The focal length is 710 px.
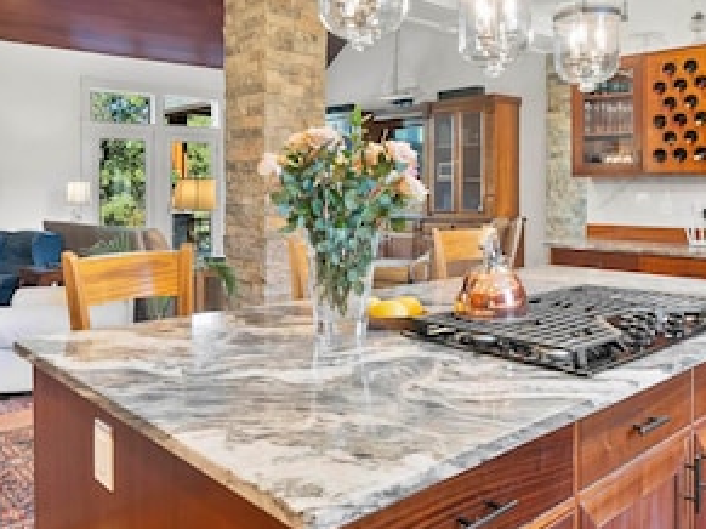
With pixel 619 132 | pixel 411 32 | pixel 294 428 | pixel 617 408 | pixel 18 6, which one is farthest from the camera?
pixel 411 32

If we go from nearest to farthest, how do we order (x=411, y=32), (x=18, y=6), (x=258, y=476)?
(x=258, y=476) < (x=18, y=6) < (x=411, y=32)

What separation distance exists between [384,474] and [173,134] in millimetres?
8140

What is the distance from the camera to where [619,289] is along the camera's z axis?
2.40m

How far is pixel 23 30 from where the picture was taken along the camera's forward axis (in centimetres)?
702

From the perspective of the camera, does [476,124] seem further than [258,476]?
Yes

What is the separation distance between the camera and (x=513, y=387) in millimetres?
1306

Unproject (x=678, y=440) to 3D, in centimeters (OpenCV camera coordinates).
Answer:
(71, 38, 160)

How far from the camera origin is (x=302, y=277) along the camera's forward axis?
2513mm

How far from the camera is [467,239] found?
315 cm

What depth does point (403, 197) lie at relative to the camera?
60.3 inches

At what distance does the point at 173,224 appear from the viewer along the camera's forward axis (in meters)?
8.73

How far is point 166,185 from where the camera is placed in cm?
854

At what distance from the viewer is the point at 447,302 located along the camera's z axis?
2.19 meters

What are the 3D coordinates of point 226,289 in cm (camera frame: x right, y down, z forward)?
(-80, 15, 450)

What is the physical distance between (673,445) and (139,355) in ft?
3.84

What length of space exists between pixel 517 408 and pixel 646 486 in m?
0.50

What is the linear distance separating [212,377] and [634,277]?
6.33 feet

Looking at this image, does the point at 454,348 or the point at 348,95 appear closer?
the point at 454,348

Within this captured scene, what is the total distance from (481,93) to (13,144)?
489 cm

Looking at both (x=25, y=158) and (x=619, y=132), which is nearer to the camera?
(x=619, y=132)

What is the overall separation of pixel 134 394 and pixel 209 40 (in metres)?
7.57

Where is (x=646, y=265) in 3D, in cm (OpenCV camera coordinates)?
(168, -1, 409)
